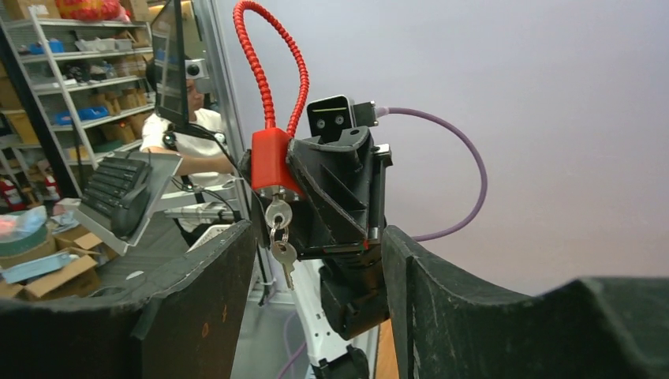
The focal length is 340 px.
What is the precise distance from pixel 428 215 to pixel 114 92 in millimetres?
4476

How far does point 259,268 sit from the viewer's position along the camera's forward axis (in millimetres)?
874

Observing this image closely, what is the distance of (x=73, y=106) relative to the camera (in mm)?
3492

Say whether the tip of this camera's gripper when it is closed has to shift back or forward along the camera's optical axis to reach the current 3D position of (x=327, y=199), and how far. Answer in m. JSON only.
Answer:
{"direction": "forward", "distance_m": 0.036}

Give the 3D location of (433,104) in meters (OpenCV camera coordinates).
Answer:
(0.194, -0.157, 0.639)

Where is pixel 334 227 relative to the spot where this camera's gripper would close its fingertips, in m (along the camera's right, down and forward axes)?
(0.008, 0.005, 0.051)

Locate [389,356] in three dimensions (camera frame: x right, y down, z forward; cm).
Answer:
(11.8, 34.1, 68.0)

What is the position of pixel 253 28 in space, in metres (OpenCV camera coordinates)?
(-0.150, -0.309, 0.654)

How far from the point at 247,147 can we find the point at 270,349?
1.455 ft

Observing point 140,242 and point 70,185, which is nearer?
point 140,242

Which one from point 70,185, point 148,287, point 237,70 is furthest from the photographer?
point 70,185

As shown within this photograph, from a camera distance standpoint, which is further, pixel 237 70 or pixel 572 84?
pixel 237 70

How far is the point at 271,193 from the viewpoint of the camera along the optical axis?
6.75 inches

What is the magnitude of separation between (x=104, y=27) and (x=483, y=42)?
470.6 centimetres

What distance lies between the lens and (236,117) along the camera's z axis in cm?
72.6

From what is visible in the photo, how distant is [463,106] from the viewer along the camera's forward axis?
629mm

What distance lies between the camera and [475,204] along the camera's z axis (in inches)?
27.59

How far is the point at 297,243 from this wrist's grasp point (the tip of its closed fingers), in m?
0.073

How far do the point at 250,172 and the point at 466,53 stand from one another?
55.3 centimetres

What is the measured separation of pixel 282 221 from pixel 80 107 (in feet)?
14.980

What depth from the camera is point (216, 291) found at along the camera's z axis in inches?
3.87

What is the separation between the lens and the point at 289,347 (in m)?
0.728

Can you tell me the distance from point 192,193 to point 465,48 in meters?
0.642

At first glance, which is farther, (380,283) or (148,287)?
(380,283)

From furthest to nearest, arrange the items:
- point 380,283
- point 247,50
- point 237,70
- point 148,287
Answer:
1. point 237,70
2. point 380,283
3. point 247,50
4. point 148,287

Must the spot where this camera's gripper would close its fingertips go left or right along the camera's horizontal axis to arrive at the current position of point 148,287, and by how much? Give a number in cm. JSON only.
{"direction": "left", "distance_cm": 3.5}

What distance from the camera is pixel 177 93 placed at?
60.7 centimetres
